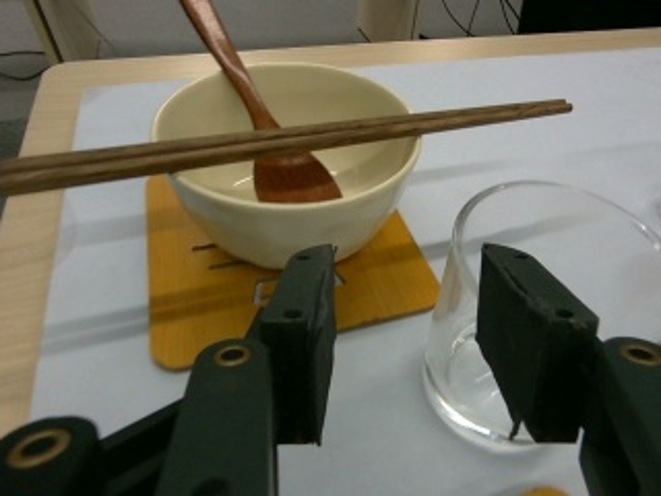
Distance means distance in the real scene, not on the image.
how far between the point at (162,75) and the point at (647,36)
approximately 60.0 centimeters
Q: distance between the point at (81,56) and the point at (637,263)?
approximately 192.5 centimeters
how far away is the point at (496,213) from the camera in this shot
approximately 15.7 centimeters
what depth is the point at (290,211) at
approximately 16.9 centimeters
I want to know how far the point at (172,327) is from the camera.
approximately 20.9 centimeters
Which is the more distant of the point at (637,263) and the point at (647,36)?
the point at (647,36)
